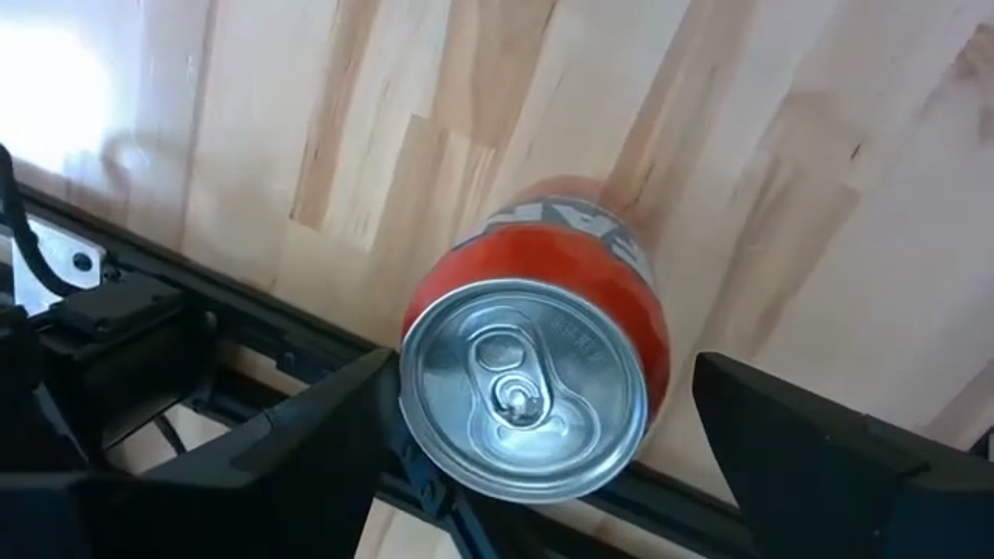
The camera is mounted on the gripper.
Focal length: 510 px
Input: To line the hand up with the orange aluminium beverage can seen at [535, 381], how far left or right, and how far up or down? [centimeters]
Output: Correction is 0.3 centimeters to the left and 0.1 centimeters down.
